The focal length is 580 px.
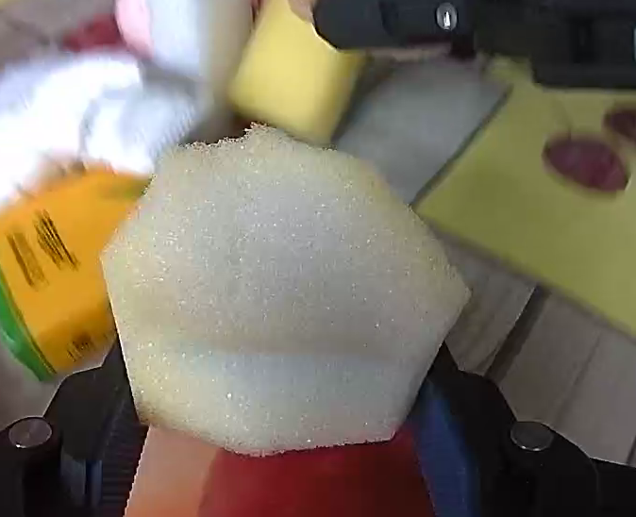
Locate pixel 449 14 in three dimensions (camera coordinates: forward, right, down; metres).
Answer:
(0.121, 0.031, -0.054)

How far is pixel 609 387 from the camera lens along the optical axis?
0.16 meters

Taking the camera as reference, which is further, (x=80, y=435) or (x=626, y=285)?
(x=626, y=285)

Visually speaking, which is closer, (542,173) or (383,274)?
(383,274)

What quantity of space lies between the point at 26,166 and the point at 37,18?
206 mm

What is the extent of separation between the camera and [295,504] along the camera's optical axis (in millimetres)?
136

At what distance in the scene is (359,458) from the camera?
14.4cm

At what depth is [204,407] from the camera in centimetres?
8.3

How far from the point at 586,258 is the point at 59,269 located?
0.17 metres

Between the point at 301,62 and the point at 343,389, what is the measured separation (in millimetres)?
147

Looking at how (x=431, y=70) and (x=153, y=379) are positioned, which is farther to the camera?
(x=431, y=70)

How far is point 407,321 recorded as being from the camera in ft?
0.29

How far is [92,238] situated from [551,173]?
17.1 centimetres

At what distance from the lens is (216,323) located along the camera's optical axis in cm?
8.2

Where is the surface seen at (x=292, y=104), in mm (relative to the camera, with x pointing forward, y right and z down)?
(206, -9, -56)

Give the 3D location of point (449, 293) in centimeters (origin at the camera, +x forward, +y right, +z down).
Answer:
(9.5, 2.2, 0.6)

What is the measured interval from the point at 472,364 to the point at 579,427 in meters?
0.04

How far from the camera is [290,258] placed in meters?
0.09

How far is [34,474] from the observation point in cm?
7.1

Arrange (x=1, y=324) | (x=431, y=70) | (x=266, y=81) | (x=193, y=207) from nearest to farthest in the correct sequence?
(x=193, y=207) → (x=1, y=324) → (x=266, y=81) → (x=431, y=70)

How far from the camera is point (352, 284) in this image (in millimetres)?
90

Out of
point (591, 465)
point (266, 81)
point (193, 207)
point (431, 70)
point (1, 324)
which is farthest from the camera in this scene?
point (431, 70)

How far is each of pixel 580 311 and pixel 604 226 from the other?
1.73 inches
